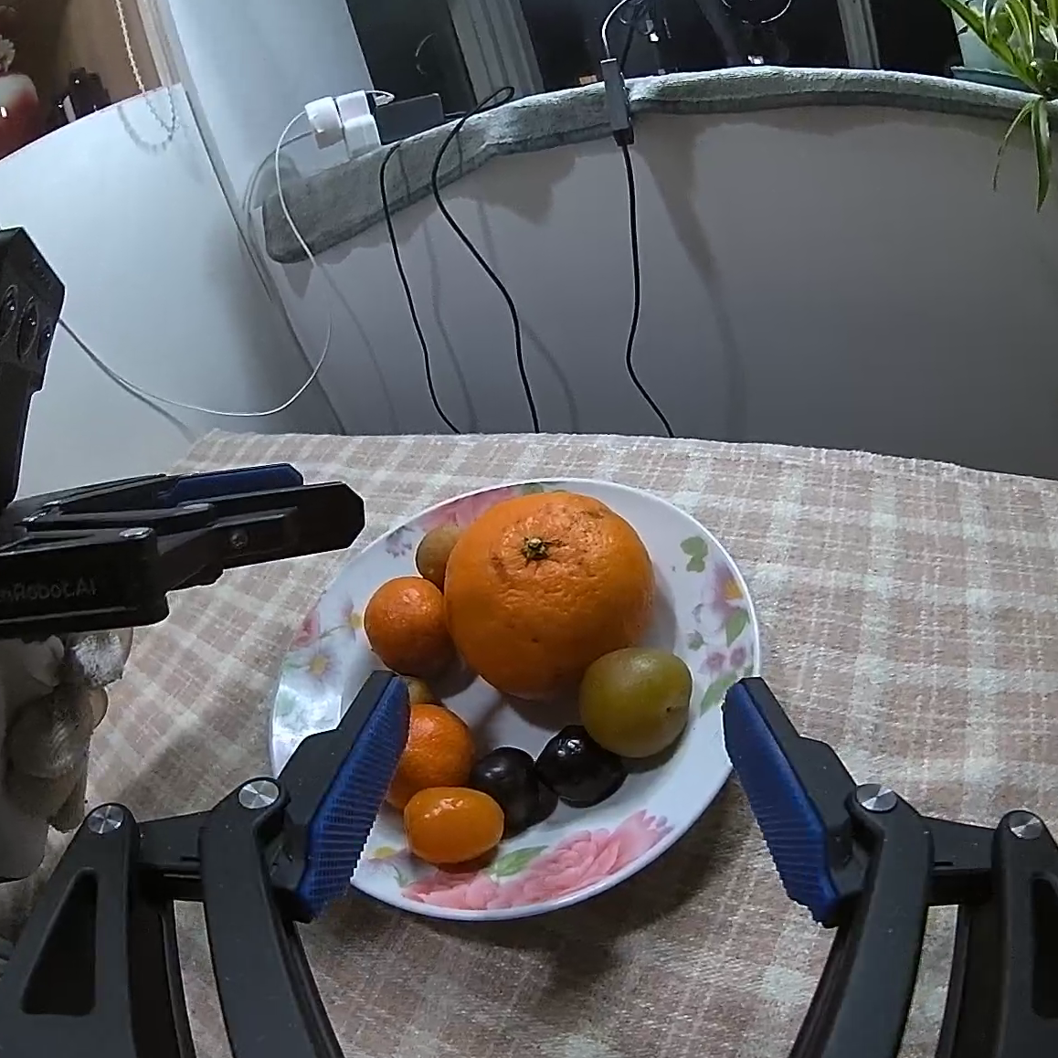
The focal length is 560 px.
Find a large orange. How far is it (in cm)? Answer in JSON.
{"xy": [550, 577], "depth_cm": 16.7}
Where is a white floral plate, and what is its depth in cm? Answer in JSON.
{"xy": [576, 854], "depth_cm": 13.7}
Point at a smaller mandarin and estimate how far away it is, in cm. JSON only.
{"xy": [454, 825], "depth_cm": 13.8}
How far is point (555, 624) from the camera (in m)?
0.164
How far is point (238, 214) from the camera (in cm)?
48.2
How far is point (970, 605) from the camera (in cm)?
18.1
